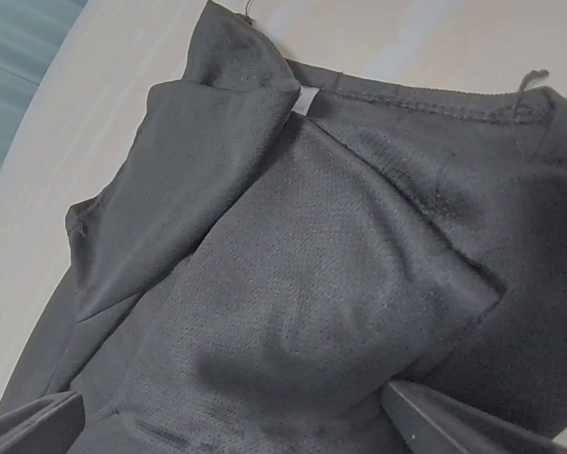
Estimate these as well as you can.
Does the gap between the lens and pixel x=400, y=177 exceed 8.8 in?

No

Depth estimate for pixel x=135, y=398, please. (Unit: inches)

Approx. 5.0 in

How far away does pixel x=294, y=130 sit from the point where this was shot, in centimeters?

Approx. 12.2 cm

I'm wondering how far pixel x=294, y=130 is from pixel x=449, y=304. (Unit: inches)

Approx. 3.1 in

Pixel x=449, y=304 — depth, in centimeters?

Approx. 7.6 cm

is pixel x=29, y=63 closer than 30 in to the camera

No

